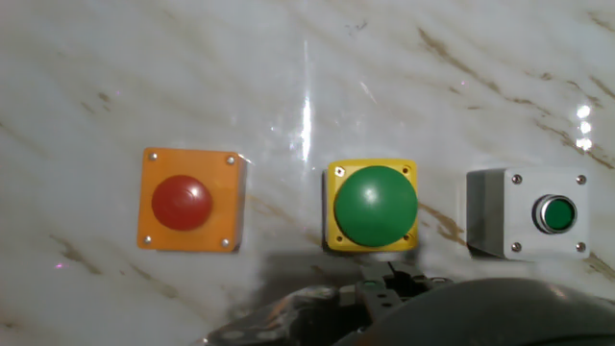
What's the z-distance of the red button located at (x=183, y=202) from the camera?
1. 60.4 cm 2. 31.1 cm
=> 2.
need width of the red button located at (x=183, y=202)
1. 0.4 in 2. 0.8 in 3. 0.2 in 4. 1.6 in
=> 4.
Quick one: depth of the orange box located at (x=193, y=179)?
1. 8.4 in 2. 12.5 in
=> 2.
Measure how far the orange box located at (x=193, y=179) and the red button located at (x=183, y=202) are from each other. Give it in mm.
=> 19 mm.
